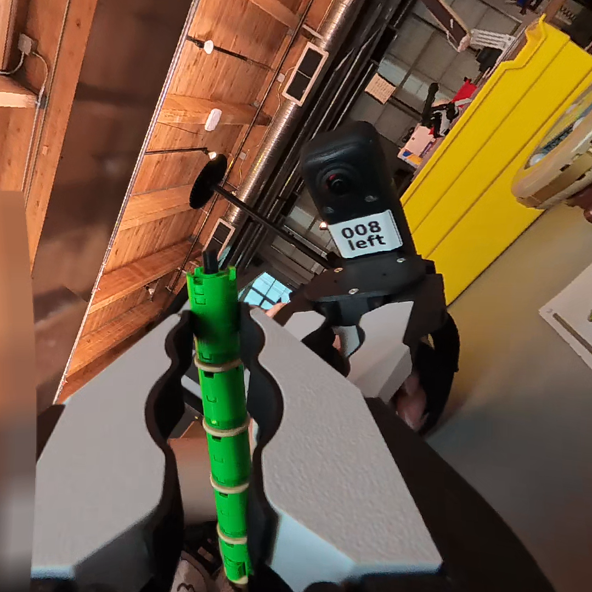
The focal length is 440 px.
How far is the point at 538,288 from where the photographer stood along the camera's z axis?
33.0 centimetres

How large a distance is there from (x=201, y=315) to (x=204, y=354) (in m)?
0.014

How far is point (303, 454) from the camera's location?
80mm

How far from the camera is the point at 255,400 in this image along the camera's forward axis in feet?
0.350

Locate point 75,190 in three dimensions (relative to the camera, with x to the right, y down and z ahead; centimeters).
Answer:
(-175.1, -81.1, 335.2)

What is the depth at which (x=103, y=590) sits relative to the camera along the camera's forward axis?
2.05 inches

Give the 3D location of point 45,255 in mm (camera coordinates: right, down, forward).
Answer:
(-2211, -341, 3621)

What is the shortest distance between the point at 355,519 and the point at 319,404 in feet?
0.095

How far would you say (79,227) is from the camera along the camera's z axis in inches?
136.71

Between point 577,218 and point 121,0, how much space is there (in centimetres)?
326.4

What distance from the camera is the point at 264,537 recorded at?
2.66 inches

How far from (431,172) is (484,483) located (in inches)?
11.81

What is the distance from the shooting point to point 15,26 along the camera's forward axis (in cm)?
289.5

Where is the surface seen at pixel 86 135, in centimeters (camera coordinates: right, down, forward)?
(-154.9, -114.2, 317.5)

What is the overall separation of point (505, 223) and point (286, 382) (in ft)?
1.320

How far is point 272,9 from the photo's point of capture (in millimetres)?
5433

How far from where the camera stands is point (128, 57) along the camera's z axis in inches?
115.03
